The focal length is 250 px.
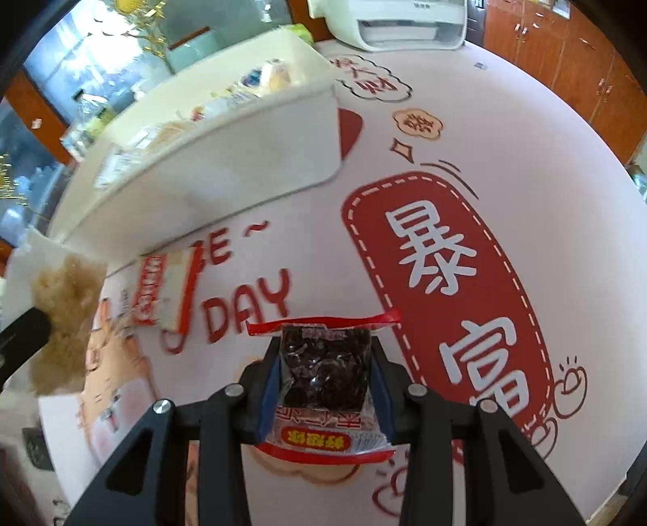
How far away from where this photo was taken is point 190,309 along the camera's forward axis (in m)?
0.164

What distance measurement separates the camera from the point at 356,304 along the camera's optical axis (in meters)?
0.146

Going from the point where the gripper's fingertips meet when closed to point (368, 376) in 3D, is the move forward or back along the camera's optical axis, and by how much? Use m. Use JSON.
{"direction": "back", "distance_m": 0.032}

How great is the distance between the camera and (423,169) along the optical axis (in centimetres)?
17.4

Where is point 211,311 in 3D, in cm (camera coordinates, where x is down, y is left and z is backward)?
(2.4, 8.0, -16.1)

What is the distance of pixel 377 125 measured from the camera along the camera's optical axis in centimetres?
20.2

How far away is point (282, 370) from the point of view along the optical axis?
10.0 centimetres

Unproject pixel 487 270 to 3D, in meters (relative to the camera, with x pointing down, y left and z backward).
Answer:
(-0.005, -0.107, -0.137)

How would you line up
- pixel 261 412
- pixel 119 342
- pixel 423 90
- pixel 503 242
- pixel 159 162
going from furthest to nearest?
pixel 423 90 > pixel 119 342 > pixel 503 242 > pixel 159 162 > pixel 261 412

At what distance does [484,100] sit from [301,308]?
33.4cm

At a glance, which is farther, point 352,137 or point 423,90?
point 423,90

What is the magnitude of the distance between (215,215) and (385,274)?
0.446ft

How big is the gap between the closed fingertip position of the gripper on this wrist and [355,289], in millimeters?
40

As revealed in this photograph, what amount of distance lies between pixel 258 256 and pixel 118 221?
121 mm

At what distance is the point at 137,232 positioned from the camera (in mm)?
160

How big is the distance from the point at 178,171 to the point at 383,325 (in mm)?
154

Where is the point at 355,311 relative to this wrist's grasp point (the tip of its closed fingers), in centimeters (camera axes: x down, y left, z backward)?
(-1.7, -1.7, -1.6)

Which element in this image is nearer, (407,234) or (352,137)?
(407,234)

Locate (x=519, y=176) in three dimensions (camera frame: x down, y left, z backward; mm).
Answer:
(-92, -177, -158)

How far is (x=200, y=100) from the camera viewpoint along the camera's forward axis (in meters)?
0.252

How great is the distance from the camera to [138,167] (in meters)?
0.108

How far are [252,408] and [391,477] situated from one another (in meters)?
0.101

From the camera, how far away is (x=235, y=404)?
6.9 centimetres

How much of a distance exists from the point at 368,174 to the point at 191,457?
254 mm

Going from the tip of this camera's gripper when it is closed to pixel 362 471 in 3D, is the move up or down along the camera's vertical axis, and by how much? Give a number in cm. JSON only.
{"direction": "down", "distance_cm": 7.5}

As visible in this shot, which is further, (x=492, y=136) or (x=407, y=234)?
(x=492, y=136)

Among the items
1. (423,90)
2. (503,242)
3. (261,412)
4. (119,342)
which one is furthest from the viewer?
(423,90)
